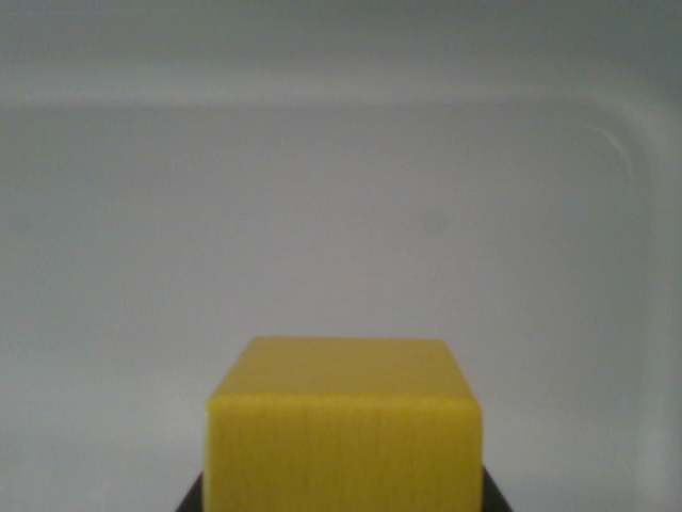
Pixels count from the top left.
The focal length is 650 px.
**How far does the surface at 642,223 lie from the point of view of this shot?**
36.7 cm

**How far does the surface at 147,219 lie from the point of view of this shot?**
37.9 cm

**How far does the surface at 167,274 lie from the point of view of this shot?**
38.2 cm

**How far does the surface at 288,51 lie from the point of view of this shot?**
36.3 cm

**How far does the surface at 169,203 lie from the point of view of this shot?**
37.7 cm

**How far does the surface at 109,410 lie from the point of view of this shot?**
39.5 cm

